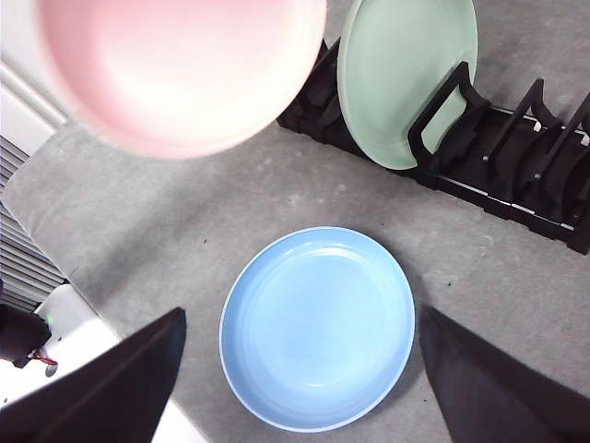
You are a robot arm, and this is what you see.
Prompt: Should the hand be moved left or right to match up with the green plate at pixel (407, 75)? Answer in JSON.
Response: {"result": "right"}

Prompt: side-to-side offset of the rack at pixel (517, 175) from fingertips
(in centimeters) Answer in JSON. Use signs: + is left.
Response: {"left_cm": -20.8}

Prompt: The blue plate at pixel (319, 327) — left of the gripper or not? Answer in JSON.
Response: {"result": false}

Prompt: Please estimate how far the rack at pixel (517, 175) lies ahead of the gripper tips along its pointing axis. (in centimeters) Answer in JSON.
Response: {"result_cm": 28.8}

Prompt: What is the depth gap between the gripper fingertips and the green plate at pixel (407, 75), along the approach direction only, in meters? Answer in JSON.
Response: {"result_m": 0.356}

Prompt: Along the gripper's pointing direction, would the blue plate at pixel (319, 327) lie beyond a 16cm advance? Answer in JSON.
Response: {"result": true}

